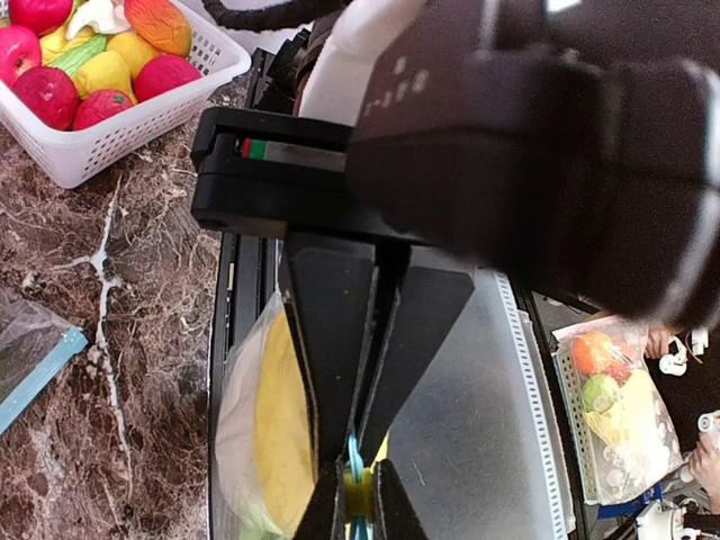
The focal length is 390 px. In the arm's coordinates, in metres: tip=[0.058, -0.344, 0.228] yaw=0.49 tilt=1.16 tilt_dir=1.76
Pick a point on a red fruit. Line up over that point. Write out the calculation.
Red fruit: at (169, 72)
Where the gripper would land: (359, 476)
Gap right in the image ≈ -0.141 m
Gap up in the image ≈ 0.354 m
Image right, in the arm's axes = (cos(yaw), sin(yaw)) = (cos(0.49), sin(0.49)) = (0.882, 0.471)
Image up, in the arm's axes = (-sin(yaw), cos(yaw)) = (-0.471, 0.882)
Move = gap right × image right + gap up × image up = -0.141 × (0.882, 0.471) + 0.354 × (-0.471, 0.882) = (-0.291, 0.246) m
Goal = tip + move = (0.058, -0.344) + (-0.291, 0.246) = (-0.233, -0.098) m
Length of the move = √((-0.291)² + 0.246²) = 0.381 m
Lined up before moving (within 0.02 m)? 0.381 ≥ 0.02, so no
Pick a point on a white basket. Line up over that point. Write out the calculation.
White basket: at (71, 156)
Where the gripper would land: (359, 476)
Gap right in the image ≈ -0.168 m
Gap up in the image ≈ 0.201 m
Image right, in the arm's axes = (cos(yaw), sin(yaw)) = (cos(0.49), sin(0.49)) = (0.882, 0.471)
Image up, in the arm's axes = (-sin(yaw), cos(yaw)) = (-0.471, 0.882)
Move = gap right × image right + gap up × image up = -0.168 × (0.882, 0.471) + 0.201 × (-0.471, 0.882) = (-0.243, 0.098) m
Goal = tip + move = (0.058, -0.344) + (-0.243, 0.098) = (-0.185, -0.246) m
Length of the move = √((-0.243)² + 0.098²) = 0.262 m
Lined up before moving (within 0.02 m)? 0.262 ≥ 0.02, so no
